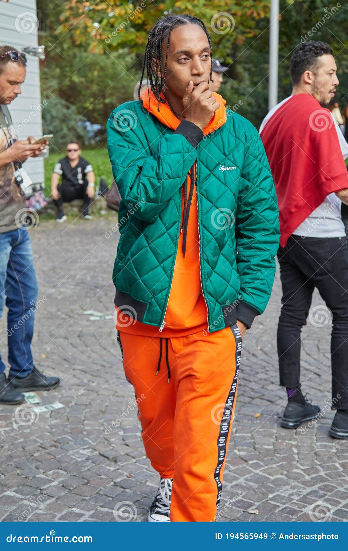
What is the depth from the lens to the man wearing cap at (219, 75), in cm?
555.1
